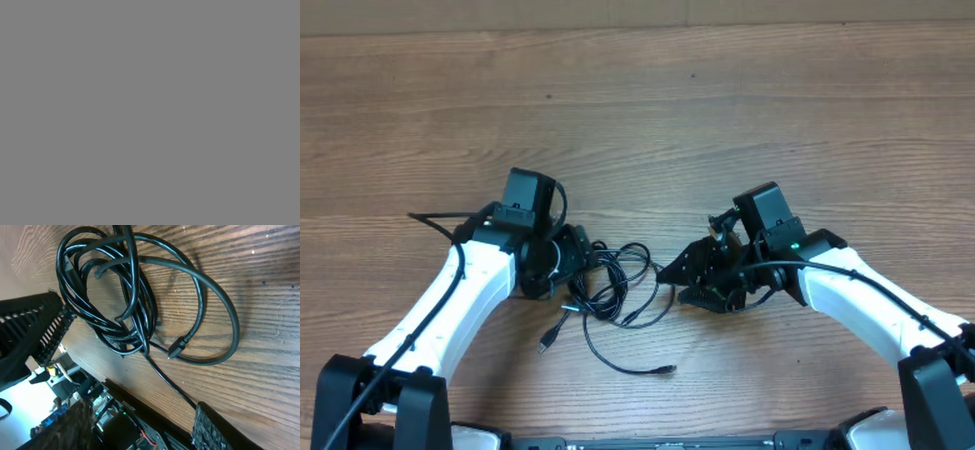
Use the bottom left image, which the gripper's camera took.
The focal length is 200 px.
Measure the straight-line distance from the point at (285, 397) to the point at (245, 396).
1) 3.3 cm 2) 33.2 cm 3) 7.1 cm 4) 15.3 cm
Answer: 1) 3.3 cm
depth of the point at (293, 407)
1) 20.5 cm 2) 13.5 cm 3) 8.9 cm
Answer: 2) 13.5 cm
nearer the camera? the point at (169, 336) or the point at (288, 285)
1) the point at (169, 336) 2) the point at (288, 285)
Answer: 2) the point at (288, 285)
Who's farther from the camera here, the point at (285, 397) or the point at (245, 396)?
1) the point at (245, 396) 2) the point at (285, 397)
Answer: 1) the point at (245, 396)
